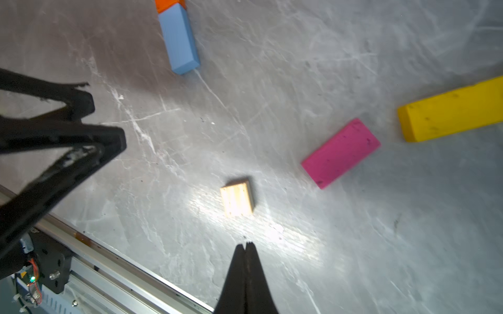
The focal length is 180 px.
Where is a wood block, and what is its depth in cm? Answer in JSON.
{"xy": [237, 199], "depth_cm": 18.3}
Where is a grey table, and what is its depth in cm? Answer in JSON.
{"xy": [354, 245], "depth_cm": 16.8}
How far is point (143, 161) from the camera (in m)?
0.229
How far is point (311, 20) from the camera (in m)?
0.168
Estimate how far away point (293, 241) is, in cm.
18.4
